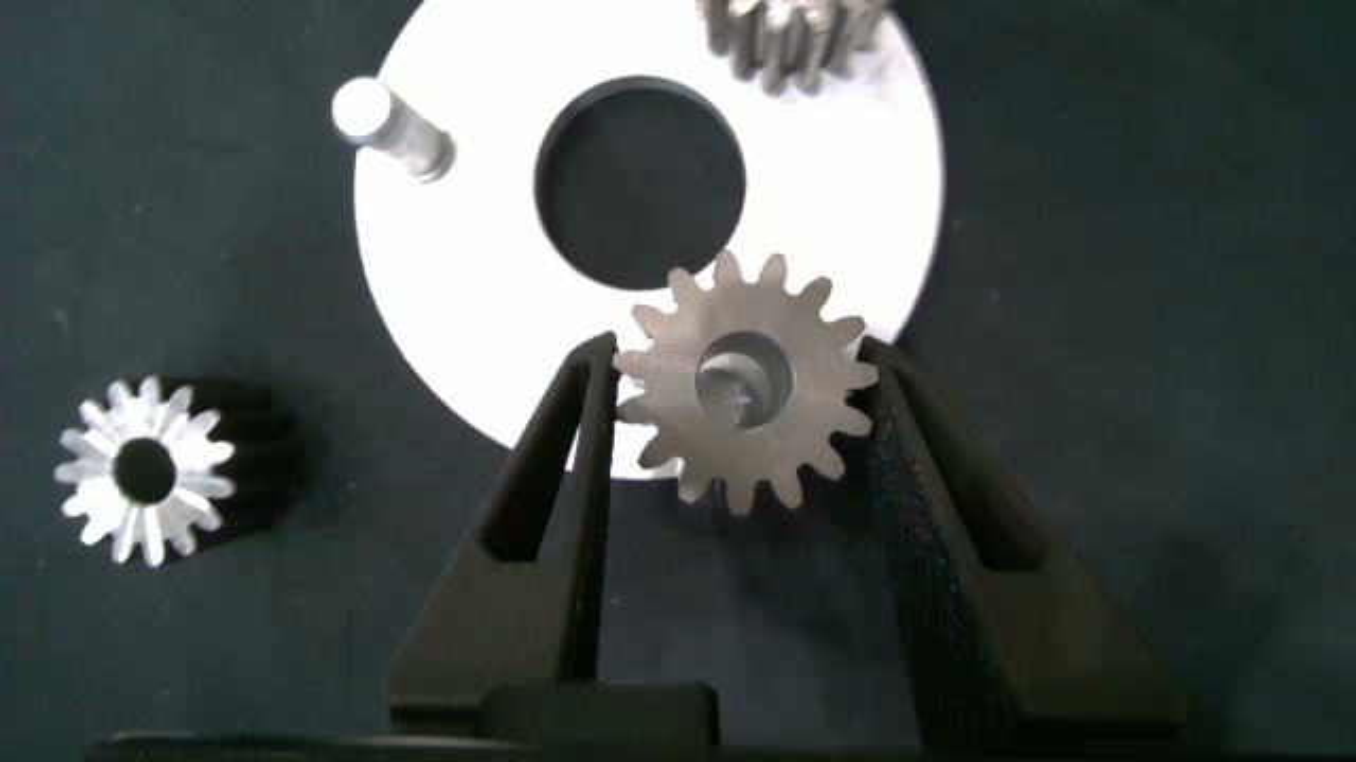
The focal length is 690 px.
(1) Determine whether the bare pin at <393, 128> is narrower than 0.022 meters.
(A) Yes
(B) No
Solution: (A) Yes
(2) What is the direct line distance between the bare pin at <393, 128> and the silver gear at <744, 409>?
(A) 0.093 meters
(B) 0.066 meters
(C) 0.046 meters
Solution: (A) 0.093 meters
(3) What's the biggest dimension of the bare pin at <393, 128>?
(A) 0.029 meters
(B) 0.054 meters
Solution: (A) 0.029 meters
